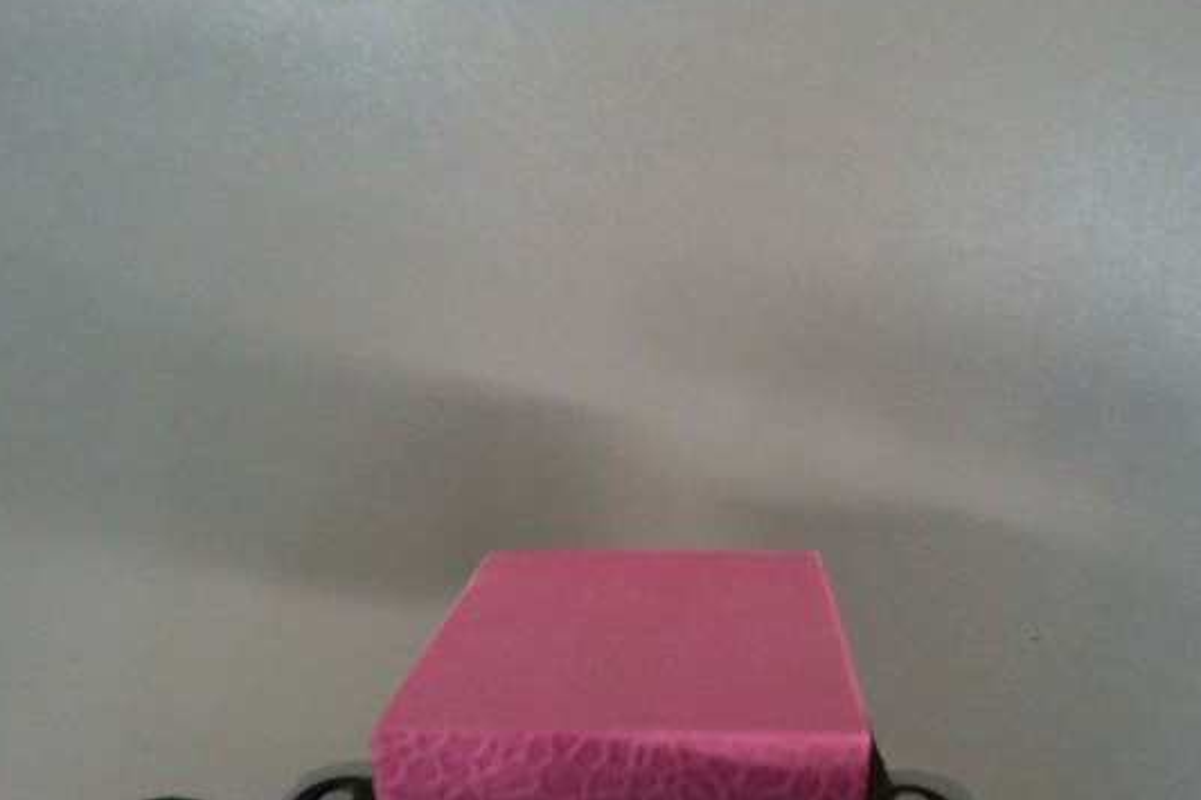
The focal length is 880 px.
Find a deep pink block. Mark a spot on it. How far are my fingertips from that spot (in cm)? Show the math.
Where the fingertips would meet: pixel (648, 745), depth ~ 16.4 cm
Deep pink block: pixel (623, 744), depth ~ 10.8 cm
Ahead = object depth - fingertip depth = 10.8 - 16.4 = -5.6 cm
Right of the fingertips ~ 0.0 cm
Down from the fingertips ~ -2.2 cm
Straight-line distance = sqrt(ahead**2 + right**2 + down**2) = sqrt((-5.6)**2 + 0.0**2 + (-2.2)**2) = 6.0 cm
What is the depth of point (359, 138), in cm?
22.8
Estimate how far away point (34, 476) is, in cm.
25.2
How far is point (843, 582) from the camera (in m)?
0.259
